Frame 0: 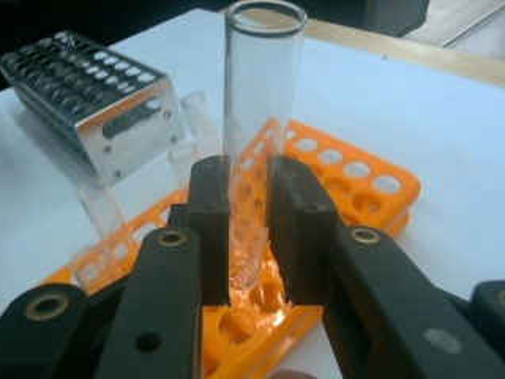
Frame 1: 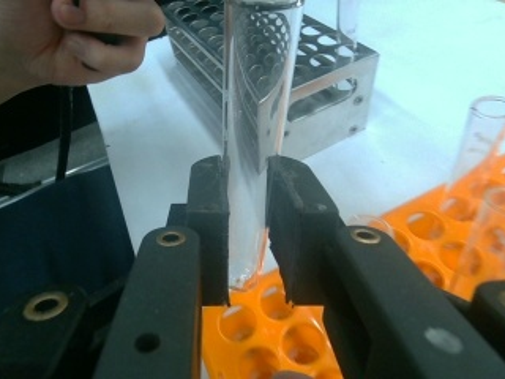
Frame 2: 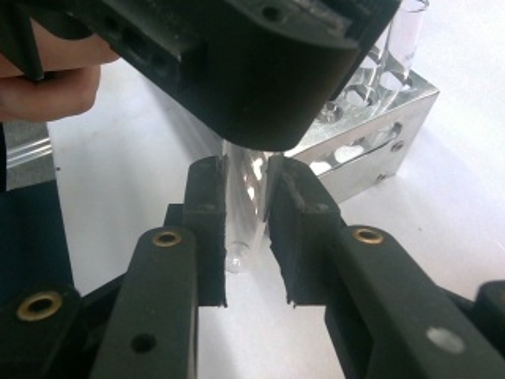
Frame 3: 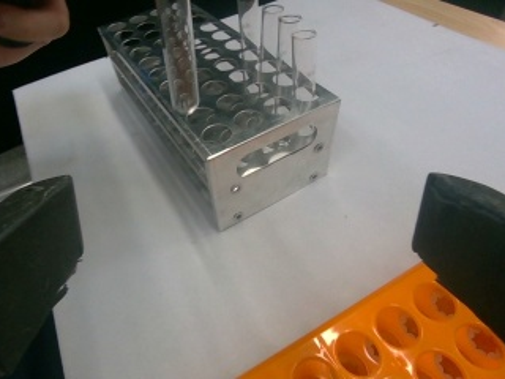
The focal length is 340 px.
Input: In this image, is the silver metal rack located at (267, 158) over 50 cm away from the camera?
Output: Nope
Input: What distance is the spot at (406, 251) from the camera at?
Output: About 23.7 cm
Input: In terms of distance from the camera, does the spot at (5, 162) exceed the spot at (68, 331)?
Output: Yep
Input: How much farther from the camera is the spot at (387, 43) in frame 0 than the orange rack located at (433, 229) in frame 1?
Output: 33.0 cm
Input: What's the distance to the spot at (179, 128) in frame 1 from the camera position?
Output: About 35.3 cm
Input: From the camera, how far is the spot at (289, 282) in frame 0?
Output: About 8.6 cm
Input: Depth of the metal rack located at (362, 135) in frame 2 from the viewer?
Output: About 18.4 cm
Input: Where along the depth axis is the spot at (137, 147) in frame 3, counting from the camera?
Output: About 32.1 cm
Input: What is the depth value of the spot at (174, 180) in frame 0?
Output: About 32.4 cm
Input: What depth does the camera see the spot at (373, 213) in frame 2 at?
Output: About 23.1 cm
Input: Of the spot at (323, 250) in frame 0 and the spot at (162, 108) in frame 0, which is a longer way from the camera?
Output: The spot at (162, 108) in frame 0
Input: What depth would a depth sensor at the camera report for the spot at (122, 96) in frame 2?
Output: About 30.7 cm
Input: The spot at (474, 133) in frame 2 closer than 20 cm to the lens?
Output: Nope
